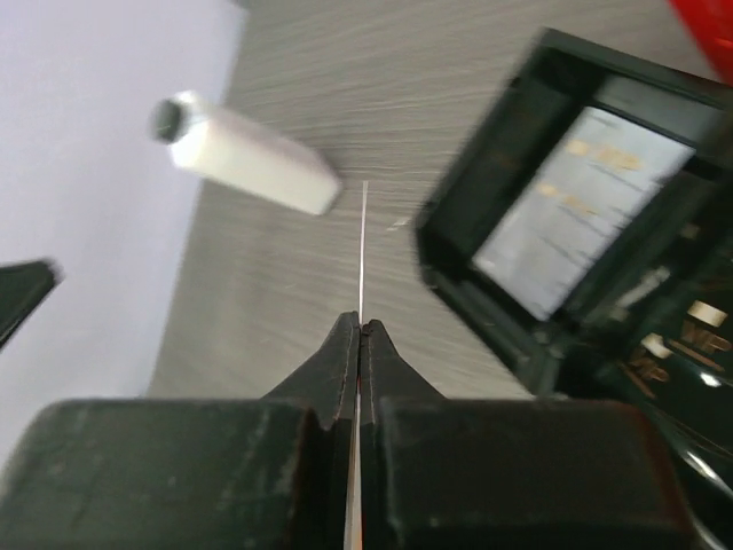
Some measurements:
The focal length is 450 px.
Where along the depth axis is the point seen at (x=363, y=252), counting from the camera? Roughly 434 mm
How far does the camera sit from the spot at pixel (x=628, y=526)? Roughly 29 mm
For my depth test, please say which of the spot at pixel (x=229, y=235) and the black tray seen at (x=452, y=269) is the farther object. The spot at pixel (x=229, y=235)
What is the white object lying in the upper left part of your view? a bottle with a dark cap
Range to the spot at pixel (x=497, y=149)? Roughly 286 mm
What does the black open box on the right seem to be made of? plastic
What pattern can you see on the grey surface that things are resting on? streaky wood grain
